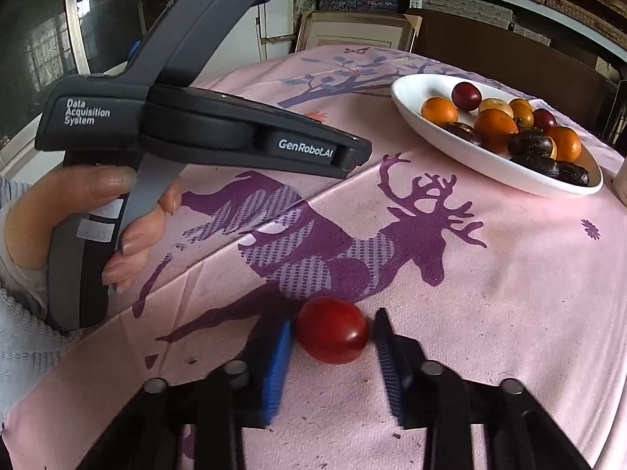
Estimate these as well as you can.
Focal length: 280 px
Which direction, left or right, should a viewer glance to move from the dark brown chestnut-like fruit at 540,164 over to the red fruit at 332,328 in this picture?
Left

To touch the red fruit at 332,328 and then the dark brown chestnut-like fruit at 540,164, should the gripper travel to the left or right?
Right

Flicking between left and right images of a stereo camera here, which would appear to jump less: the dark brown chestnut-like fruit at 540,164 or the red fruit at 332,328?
The dark brown chestnut-like fruit

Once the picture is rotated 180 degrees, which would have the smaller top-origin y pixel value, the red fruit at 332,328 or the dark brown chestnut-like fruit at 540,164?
The red fruit

